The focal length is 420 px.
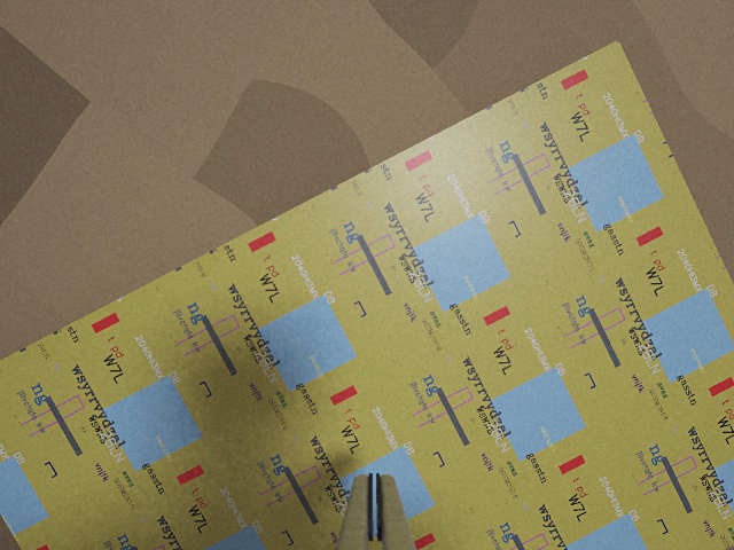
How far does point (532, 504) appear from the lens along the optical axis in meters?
0.14

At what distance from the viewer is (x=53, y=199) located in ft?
0.51

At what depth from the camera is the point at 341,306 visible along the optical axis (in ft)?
0.45

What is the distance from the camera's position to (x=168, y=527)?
0.460ft

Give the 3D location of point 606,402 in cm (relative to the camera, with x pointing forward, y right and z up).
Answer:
(14.2, 8.0, -4.3)

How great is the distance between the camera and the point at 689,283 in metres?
0.14

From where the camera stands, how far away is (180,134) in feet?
0.51

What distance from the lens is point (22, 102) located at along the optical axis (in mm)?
152

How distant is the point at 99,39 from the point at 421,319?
0.15 meters

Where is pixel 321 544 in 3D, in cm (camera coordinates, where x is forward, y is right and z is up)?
(14.2, -1.5, -9.0)

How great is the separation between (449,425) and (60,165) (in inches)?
6.54

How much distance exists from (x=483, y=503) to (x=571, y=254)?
8.8cm

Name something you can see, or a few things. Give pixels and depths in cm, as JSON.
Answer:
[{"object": "book", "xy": [413, 355], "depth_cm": 14.0}]

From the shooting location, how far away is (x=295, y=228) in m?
0.14

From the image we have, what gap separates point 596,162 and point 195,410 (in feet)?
0.51
